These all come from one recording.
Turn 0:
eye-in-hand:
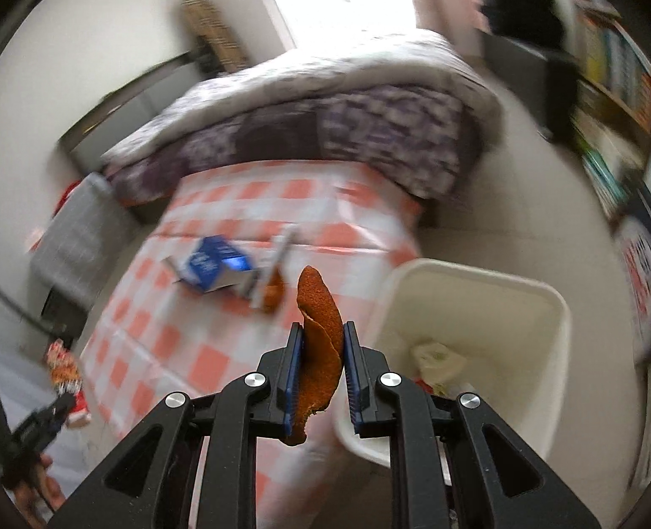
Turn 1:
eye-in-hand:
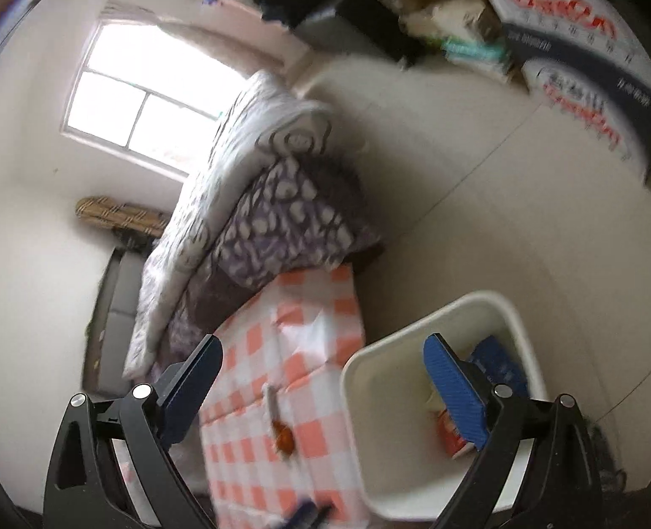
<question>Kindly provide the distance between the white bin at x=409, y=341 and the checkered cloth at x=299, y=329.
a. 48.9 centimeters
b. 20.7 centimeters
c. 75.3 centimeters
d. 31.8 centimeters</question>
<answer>b</answer>
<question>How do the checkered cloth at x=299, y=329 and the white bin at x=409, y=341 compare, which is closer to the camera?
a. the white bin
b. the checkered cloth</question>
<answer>a</answer>
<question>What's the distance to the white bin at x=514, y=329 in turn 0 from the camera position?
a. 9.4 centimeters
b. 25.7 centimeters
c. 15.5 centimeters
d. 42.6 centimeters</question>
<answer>b</answer>
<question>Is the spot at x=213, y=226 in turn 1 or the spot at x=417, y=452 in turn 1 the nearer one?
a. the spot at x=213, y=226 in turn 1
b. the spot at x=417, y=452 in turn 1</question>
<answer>b</answer>
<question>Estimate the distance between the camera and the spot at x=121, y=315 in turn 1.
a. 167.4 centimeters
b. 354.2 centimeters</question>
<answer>a</answer>
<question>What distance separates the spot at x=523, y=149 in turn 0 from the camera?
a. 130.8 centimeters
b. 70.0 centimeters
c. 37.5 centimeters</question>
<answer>b</answer>
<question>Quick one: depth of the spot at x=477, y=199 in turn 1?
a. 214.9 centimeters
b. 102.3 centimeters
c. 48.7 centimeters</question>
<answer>c</answer>
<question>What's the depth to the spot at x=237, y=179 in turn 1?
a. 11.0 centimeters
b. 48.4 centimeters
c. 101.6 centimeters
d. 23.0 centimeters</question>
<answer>b</answer>
